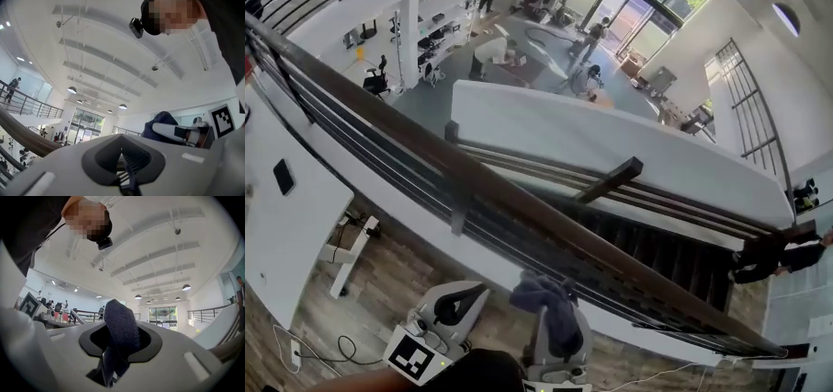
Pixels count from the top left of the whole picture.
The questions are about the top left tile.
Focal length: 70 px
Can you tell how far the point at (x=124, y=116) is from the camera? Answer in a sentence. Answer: The depth of the point at (x=124, y=116) is 5.89 m.
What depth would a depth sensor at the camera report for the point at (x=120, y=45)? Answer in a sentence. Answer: From where the picture was taken, the point at (x=120, y=45) is about 2.09 m away.
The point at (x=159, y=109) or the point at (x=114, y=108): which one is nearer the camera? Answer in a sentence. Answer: Between the point at (x=159, y=109) and the point at (x=114, y=108), the one that comes first in depth is the point at (x=159, y=109).
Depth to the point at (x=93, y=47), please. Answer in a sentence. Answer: Along the camera's viewing axis, the point at (x=93, y=47) is 2.29 m out.
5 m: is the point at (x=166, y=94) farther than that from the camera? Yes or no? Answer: No
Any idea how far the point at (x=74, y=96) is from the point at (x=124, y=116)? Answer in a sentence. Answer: The segment joining the point at (x=74, y=96) and the point at (x=124, y=116) has a length of 5.18 m.
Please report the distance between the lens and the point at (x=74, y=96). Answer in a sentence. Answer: The distance between the lens and the point at (x=74, y=96) is 5.87 m.
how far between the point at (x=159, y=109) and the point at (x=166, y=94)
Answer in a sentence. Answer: From the point at (x=159, y=109) to the point at (x=166, y=94) it is 0.76 m.
